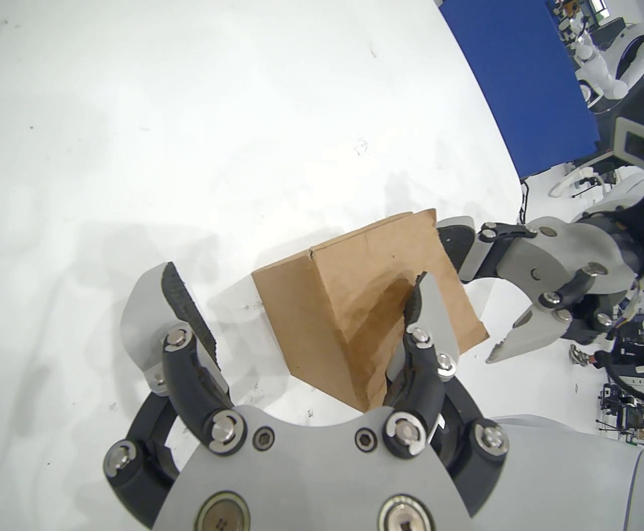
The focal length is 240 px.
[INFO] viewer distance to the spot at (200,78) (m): 0.161
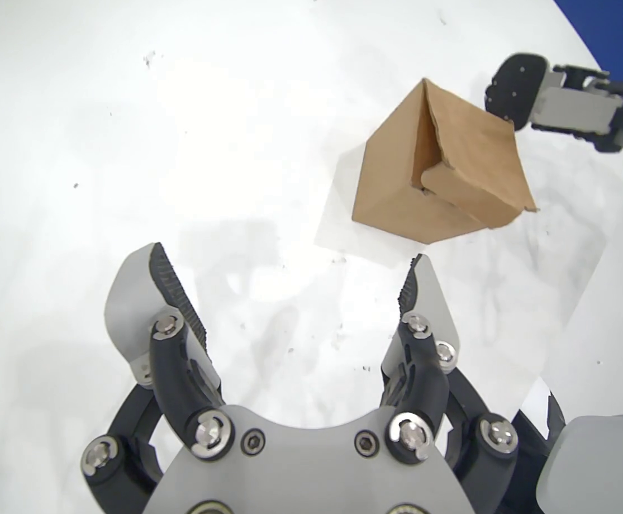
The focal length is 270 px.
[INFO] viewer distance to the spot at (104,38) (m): 0.189
